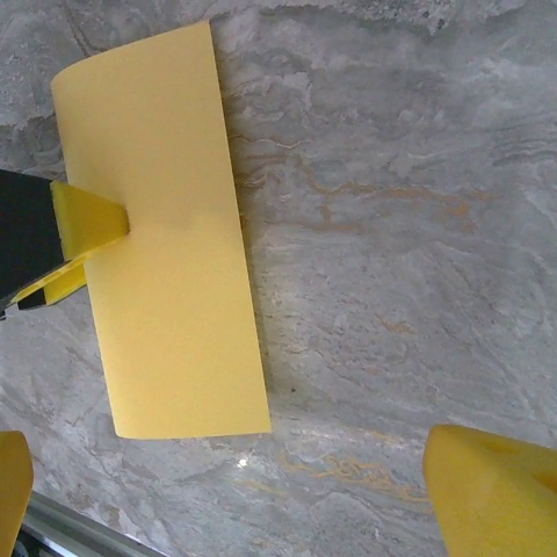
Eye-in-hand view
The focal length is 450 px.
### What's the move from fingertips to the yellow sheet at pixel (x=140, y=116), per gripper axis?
left 43 millimeters, up 48 millimeters and forward 179 millimeters

